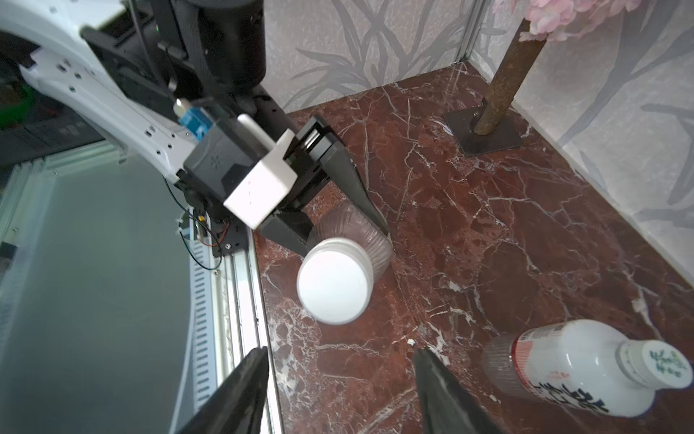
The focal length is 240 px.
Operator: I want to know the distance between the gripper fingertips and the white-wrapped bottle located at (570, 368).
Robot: The white-wrapped bottle located at (570, 368) sits 25.9 cm from the gripper's fingertips.
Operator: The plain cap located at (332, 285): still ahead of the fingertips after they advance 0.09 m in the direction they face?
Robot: no
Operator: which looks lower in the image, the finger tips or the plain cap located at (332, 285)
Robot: In the image, the finger tips appear lower than the plain cap located at (332, 285).
